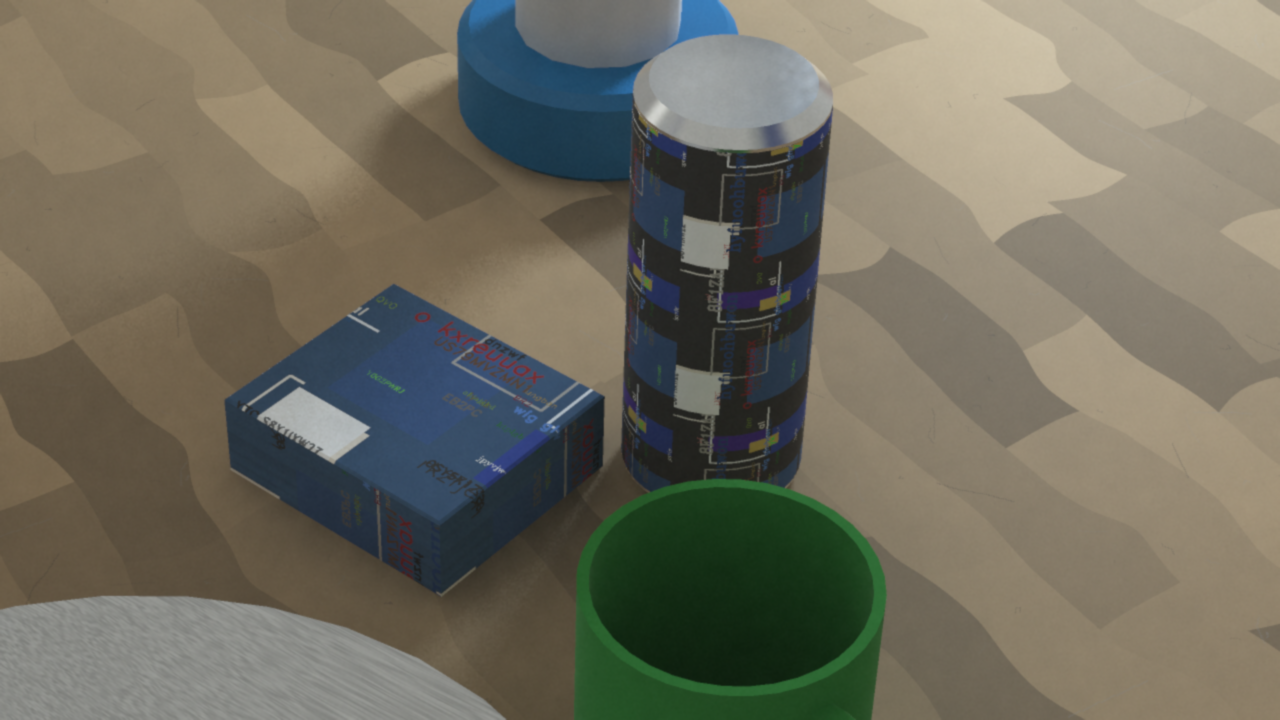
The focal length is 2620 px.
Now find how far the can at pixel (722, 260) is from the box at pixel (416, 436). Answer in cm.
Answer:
My estimate is 10.6 cm.
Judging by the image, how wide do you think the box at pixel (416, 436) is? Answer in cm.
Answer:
I'd put it at 8.8 cm.
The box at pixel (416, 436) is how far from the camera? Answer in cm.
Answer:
Somewhere near 73.7 cm.
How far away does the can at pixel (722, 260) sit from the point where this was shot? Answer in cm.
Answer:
Roughly 69.5 cm from the viewpoint.
